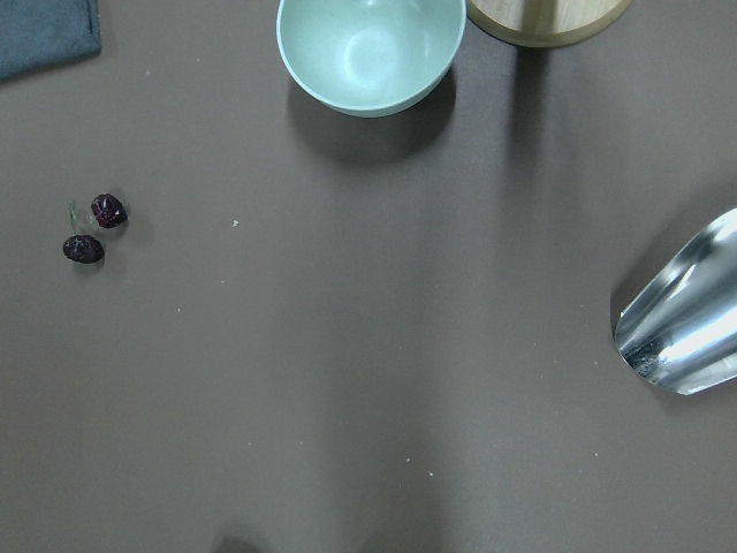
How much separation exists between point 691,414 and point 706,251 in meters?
0.113

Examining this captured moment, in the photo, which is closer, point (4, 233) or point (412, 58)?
point (412, 58)

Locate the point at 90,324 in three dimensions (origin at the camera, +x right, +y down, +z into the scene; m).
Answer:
(-0.232, 0.041, 0.442)

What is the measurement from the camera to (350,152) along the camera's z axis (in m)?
0.423

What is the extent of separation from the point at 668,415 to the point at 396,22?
1.158ft

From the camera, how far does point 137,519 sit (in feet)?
1.376

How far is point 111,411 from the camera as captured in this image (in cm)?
43.2

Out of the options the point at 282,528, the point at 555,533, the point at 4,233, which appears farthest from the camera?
the point at 4,233

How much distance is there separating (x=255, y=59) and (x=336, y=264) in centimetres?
18.7

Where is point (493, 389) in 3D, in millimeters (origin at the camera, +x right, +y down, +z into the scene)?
(90, 84, 390)

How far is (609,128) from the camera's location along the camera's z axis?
39.6 cm

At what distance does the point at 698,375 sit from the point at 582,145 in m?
0.180

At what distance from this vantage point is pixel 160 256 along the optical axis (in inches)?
17.27

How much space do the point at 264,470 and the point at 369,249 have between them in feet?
0.617

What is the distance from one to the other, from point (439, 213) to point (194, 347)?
0.221 metres

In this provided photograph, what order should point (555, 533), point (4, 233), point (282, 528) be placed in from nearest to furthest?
point (555, 533)
point (282, 528)
point (4, 233)

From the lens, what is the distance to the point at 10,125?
18.59 inches

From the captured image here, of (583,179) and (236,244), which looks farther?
(236,244)

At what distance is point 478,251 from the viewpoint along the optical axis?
401 mm

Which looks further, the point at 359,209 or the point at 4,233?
the point at 4,233

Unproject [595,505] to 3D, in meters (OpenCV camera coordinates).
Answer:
(0.158, 0.161, 0.372)

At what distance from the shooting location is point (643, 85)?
1.297 ft

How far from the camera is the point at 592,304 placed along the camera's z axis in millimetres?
386
